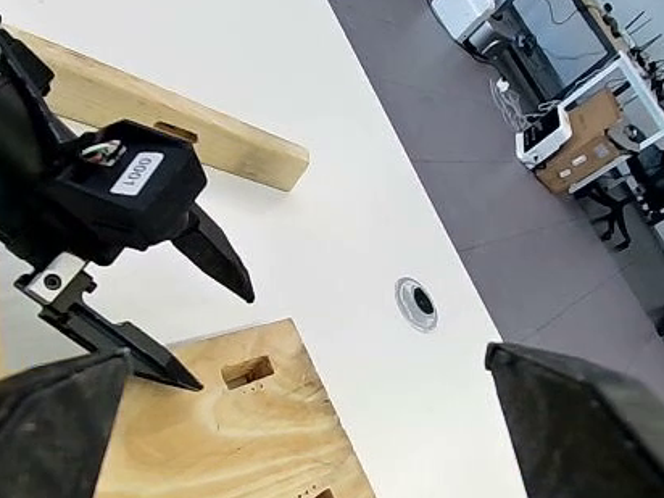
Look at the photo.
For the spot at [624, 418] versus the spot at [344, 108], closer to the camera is the spot at [624, 418].
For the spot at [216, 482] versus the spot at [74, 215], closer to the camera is the spot at [74, 215].
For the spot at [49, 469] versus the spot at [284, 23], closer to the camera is the spot at [49, 469].
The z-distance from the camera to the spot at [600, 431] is 6 centimetres.
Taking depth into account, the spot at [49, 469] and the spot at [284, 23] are 51 centimetres apart.
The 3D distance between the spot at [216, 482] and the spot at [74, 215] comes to 13 centimetres.
